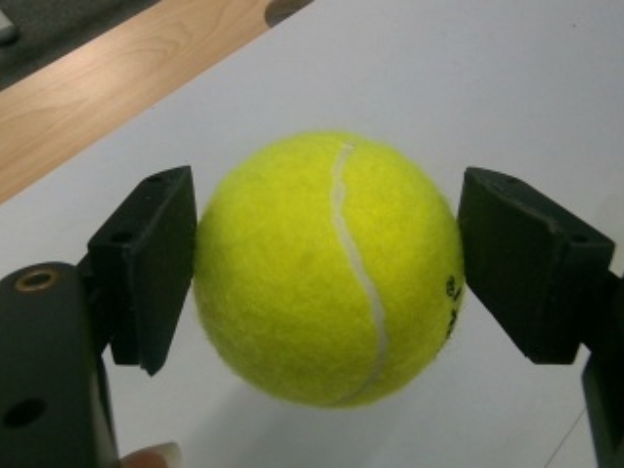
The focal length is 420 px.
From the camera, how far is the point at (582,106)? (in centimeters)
29.8 centimeters

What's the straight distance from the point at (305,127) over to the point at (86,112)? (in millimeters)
159 millimeters

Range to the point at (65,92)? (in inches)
11.9 inches

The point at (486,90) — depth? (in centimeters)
29.7 centimeters

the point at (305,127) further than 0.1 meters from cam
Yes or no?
yes

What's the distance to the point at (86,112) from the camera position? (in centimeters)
29.6 centimeters

